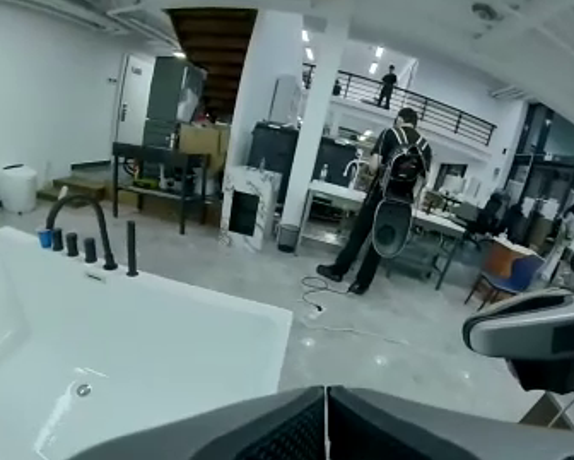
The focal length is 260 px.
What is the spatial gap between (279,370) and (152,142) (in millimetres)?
3507

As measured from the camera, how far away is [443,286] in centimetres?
274.5

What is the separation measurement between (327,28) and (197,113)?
205.8 cm

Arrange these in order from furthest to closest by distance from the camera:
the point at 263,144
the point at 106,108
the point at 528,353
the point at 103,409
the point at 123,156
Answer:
the point at 106,108
the point at 263,144
the point at 123,156
the point at 103,409
the point at 528,353

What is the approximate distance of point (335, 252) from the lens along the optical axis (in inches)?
121.24

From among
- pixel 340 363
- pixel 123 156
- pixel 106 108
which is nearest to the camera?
pixel 340 363

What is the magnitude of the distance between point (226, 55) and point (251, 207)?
2.66m

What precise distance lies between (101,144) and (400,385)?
5396 millimetres

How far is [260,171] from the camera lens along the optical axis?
8.055 ft

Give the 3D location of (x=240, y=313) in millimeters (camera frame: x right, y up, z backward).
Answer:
(-151, -259, -781)

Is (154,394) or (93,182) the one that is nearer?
(154,394)

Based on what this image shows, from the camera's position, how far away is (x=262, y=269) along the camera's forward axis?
235.5 cm

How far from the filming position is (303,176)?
2804mm

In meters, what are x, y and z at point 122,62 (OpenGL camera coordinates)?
(-2.914, 2.961, -3.881)

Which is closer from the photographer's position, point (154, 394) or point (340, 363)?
point (154, 394)

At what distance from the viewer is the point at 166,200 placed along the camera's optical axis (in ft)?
10.64

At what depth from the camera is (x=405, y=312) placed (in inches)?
80.06

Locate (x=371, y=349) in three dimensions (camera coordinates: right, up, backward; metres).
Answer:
(0.542, -0.778, -1.505)

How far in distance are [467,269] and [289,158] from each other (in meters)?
2.63

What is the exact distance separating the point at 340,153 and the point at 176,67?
7.633 ft

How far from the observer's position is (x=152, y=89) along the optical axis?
3.09 metres

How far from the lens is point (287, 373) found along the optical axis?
48.70 inches

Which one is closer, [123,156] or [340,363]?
[340,363]
